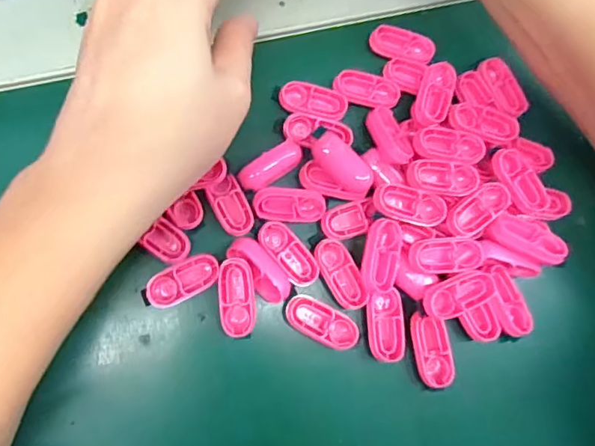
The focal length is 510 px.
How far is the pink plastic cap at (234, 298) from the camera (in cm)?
23.1
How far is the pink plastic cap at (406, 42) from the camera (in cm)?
27.1
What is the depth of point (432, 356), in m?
0.233
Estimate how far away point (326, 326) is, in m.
0.229
